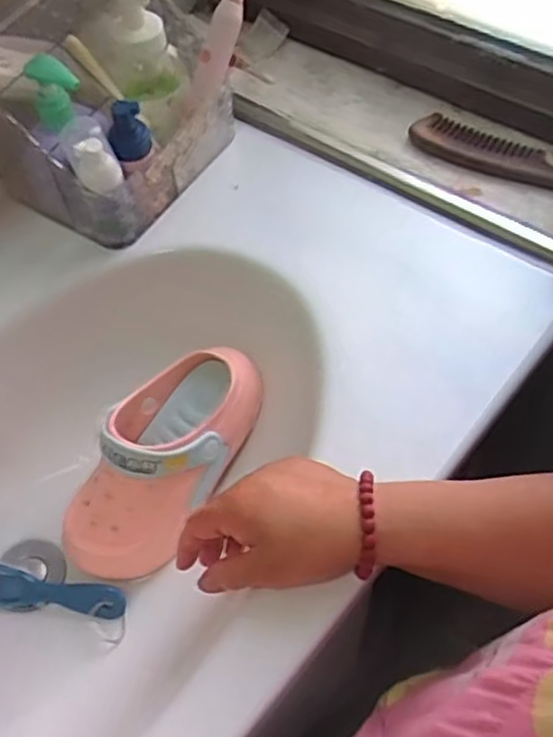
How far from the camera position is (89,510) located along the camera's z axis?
574 millimetres

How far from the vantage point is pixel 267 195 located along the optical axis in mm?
633

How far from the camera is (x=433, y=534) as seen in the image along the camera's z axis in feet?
1.275

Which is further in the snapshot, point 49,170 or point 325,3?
point 325,3

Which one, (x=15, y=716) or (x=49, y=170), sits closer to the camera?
(x=15, y=716)

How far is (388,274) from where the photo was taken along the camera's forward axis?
582mm

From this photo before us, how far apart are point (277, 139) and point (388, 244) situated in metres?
0.168

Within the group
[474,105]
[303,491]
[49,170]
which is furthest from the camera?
[474,105]

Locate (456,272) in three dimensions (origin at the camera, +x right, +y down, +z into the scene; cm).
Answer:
(14.2, -7.5, 57.4)

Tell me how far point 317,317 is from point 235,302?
0.233 ft

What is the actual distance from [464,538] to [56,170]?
16.02 inches

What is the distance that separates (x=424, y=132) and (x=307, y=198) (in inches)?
4.46

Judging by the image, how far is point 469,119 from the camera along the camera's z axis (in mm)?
644

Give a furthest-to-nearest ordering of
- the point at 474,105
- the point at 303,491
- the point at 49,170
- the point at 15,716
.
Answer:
1. the point at 474,105
2. the point at 49,170
3. the point at 15,716
4. the point at 303,491

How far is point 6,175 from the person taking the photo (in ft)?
2.085

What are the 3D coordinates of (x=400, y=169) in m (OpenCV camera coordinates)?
(0.104, -0.168, 0.616)

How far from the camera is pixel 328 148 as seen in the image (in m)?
0.656

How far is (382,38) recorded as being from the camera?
2.190 ft

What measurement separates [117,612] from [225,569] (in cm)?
19.2

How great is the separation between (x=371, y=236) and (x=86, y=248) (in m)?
0.241

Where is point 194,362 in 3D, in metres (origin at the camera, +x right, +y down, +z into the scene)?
(-0.069, -0.005, 0.595)

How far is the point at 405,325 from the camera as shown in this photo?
1.905ft

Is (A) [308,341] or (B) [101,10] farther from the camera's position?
(B) [101,10]
